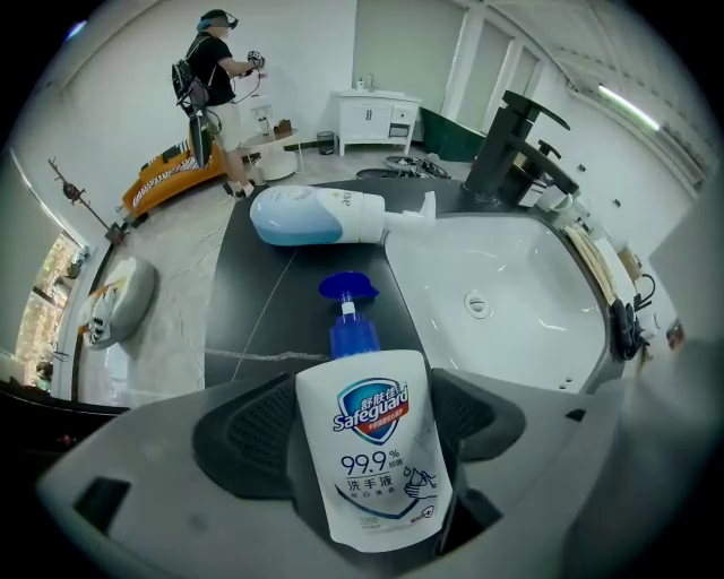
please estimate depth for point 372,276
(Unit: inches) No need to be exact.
The range from the camera to point 372,276 is 6 inches.
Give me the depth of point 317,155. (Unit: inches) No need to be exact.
The z-distance from the camera to point 317,155 is 74 inches.
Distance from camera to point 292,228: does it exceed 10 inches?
No
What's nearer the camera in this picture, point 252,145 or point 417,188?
Weighing point 252,145 against point 417,188 for camera distance, the nearer is point 417,188.
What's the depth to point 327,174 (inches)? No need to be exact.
Point 327,174 sits 64 inches from the camera.
